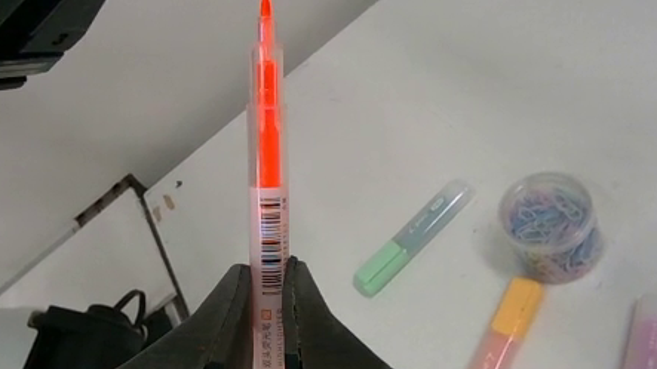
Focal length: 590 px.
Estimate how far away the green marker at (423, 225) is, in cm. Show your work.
Physical span ≈ 12.3 cm
Endpoints: (358, 290), (466, 184)
Span in pixels = √((466 - 358)² + (290 - 184)²) = 151 px
Distance = focal length · physical span / span in pixels = 590 · 12.3 / 151 = 48.1 cm
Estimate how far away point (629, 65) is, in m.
0.47
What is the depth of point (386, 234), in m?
0.49
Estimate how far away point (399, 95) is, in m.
0.58
